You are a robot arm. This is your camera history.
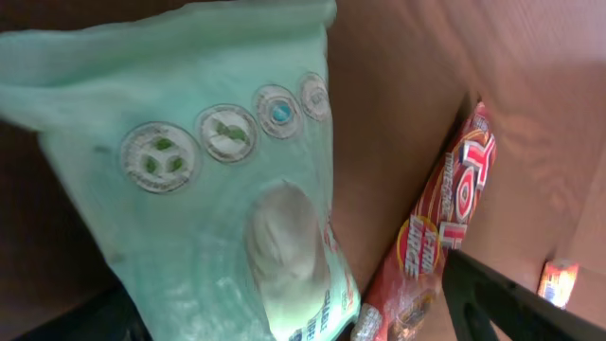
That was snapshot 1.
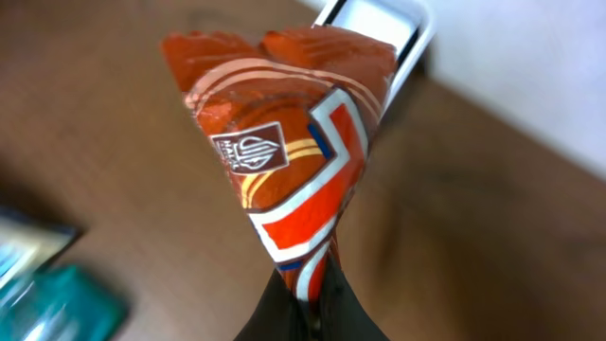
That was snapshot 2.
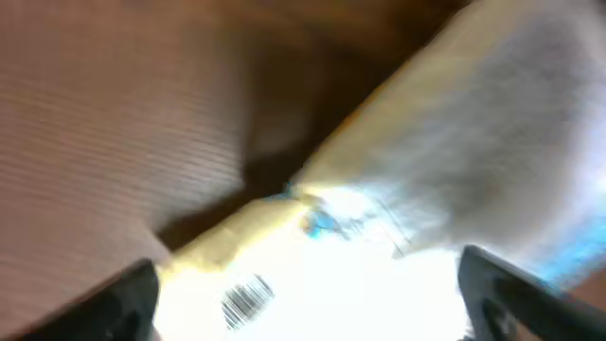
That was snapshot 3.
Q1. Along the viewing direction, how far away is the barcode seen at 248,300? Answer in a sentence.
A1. The distance between the lens and the barcode seen at 248,300 is 128 millimetres.

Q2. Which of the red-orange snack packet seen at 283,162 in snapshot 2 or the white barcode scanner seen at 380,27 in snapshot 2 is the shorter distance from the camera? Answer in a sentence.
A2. Weighing the red-orange snack packet seen at 283,162 in snapshot 2 against the white barcode scanner seen at 380,27 in snapshot 2 for camera distance, the nearer is the red-orange snack packet.

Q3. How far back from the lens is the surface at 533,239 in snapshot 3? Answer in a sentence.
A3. Measured from the camera, the surface at 533,239 in snapshot 3 is 140 millimetres away.

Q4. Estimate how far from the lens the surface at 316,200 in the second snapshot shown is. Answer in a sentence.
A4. The surface at 316,200 in the second snapshot shown lies at roughly 67 millimetres from the camera.

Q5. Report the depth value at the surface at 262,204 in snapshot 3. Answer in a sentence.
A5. The distance between the lens and the surface at 262,204 in snapshot 3 is 132 millimetres.

